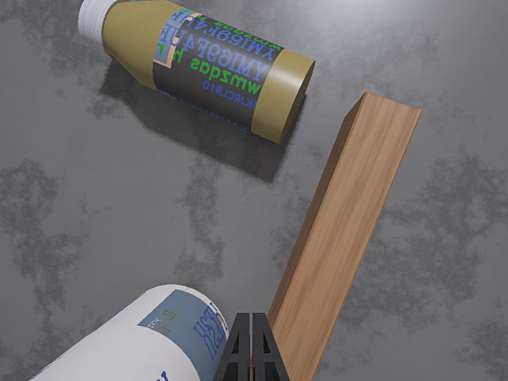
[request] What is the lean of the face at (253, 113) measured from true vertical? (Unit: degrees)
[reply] Approx. 48°.
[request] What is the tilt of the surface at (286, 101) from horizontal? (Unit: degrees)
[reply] Approx. 13°.
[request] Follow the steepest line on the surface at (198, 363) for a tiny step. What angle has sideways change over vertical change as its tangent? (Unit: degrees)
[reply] Approx. 0°.
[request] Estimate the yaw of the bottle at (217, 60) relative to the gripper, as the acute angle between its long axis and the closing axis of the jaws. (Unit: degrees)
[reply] Approx. 24°.
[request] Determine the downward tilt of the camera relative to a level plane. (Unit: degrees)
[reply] Approx. 82°.
